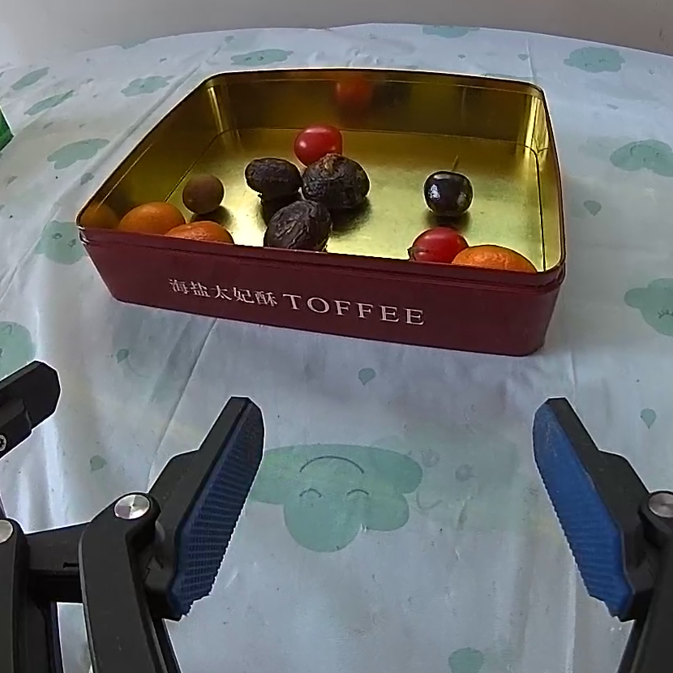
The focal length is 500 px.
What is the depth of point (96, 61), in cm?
52.9
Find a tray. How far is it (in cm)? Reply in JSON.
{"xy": [406, 123], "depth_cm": 33.8}
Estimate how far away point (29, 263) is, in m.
0.268
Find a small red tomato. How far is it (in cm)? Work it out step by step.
Position in the image: (316, 142)
Opposite edges: (294, 151), (341, 134)
Span in the image = √((341 − 294)² + (151 − 134)²) = 50 px
True span ≈ 3.1 cm
Distance = focal length × true span ÷ span in the image = 500 × 3.1 ÷ 50 = 31.0 cm
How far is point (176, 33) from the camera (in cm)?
67.4
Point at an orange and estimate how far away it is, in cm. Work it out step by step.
Position in the image: (491, 259)
Opposite edges: (458, 252), (529, 260)
Span in the image = √((529 − 458)² + (260 − 252)²) = 71 px
True span ≈ 3.0 cm
Distance = focal length × true span ÷ span in the image = 500 × 3.0 ÷ 71 = 21.1 cm
